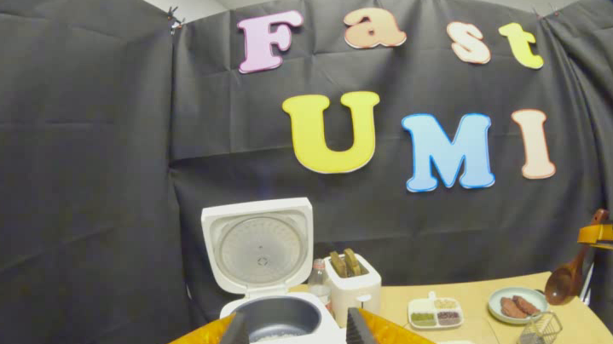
Estimate the distance from the camera to the point at <221, 63>.
1122 millimeters
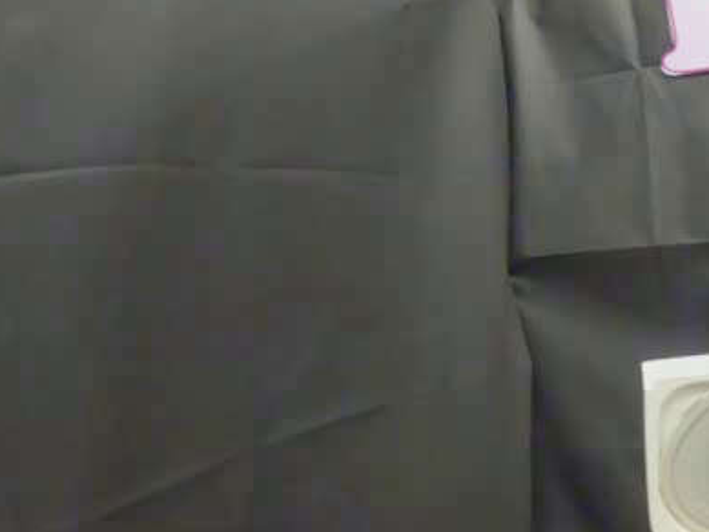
Estimate the distance from the camera to the point at <642, 0>.
1039 millimeters
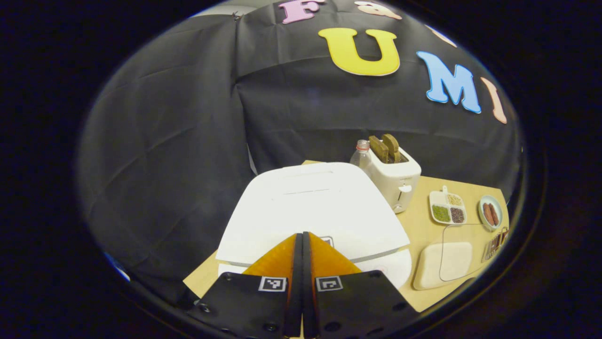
Estimate the distance from the camera to the point at <361, 252>.
130 millimeters
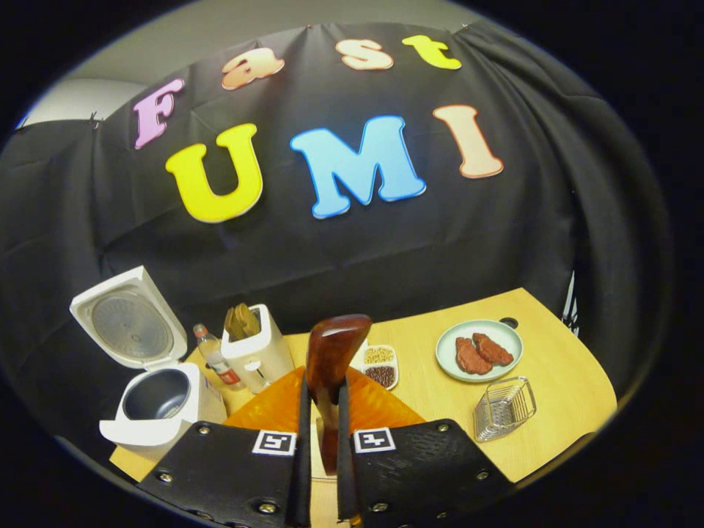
Estimate the distance from the camera to the point at <182, 185>.
554 millimeters
